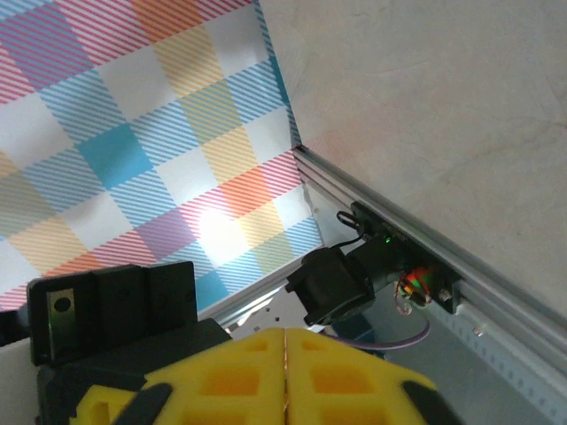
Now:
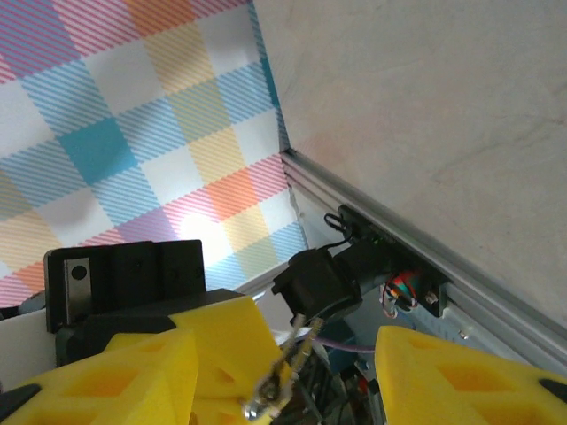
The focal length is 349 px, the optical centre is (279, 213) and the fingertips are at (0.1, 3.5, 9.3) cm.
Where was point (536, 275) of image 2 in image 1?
[548, 276]
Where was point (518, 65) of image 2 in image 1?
[523, 69]
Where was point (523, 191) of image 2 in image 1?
[531, 193]
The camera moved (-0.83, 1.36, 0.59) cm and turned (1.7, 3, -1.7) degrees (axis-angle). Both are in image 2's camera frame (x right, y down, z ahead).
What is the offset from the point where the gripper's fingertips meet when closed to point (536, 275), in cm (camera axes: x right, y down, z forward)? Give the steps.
In image 1: (548, 276)
Lens distortion: small
Corrected for the turn = (548, 276) rotated by (-1.7, -3, 1.7) degrees = (519, 292)
Disparity in x = 519 - 536 = -17 px
Pixels from centre = 519 - 279 = 240 px
Depth = (focal length · move right - pixels from centre · move ahead) / disparity = (349 · (-0.83) - 240 · 0.59) / (-17) = (-289.67 - 141.6) / (-17) = -431.27 / (-17) = 25.4 cm
Right of the camera ≈ 18.9 cm
Down from the camera ≈ 4.6 cm
From the fingertips = (right, down, depth) - fingertips = (18.9, 4.6, 25.4) - (0.1, 3.5, 9.3) = (18.8, 1.1, 16.1) cm
If I closed now, would that point be between the fingertips? no
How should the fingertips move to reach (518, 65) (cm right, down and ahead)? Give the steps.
In image 1: (523, 69)
Lens distortion: small
Corrected for the turn = (523, 69) rotated by (-1.7, -3, 1.7) degrees = (498, 92)
Disparity in y = 92 - 65 = 27 px
Pixels from centre = 92 - 213 = -121 px
Depth = (focal length · move down - pixels from centre · move ahead) / disparity = (349 · 1.36 - (-121) · 0.59) / 27 = (474.64 - (-71.39)) / 27 = 546.03 / 27 = 20.2 cm
Right of the camera ≈ 14.0 cm
Down from the camera ≈ -8.7 cm
From the fingertips = (right, down, depth) - fingertips = (14.0, -8.7, 20.2) - (0.1, 3.5, 9.3) = (13.9, -12.2, 10.9) cm
If I closed now, would that point be between the fingertips? no
